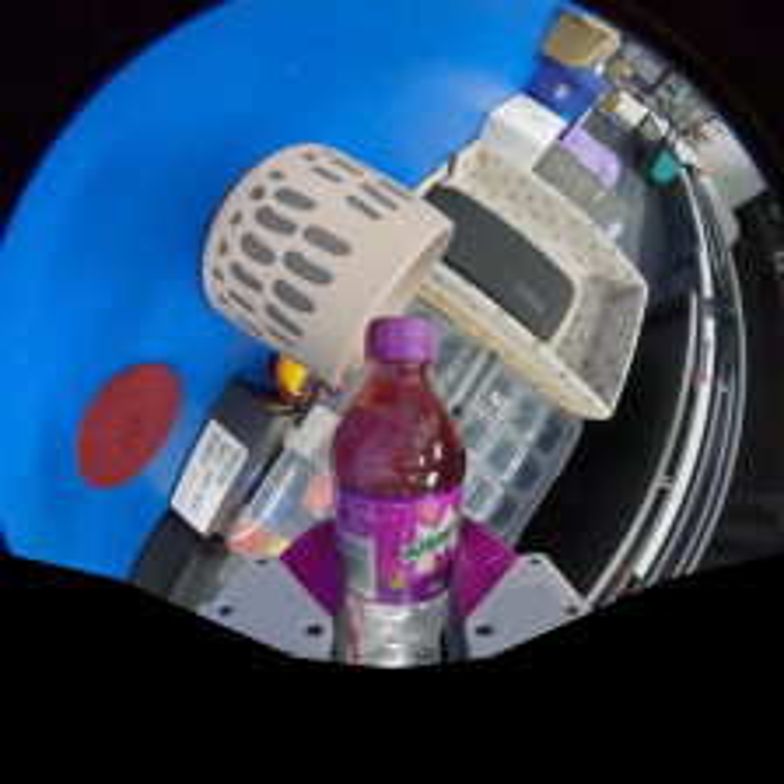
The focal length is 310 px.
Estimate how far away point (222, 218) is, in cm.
9.0
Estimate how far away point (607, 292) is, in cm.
39.5
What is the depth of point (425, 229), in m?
0.097
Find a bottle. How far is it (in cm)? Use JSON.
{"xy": [397, 456], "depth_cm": 9.6}
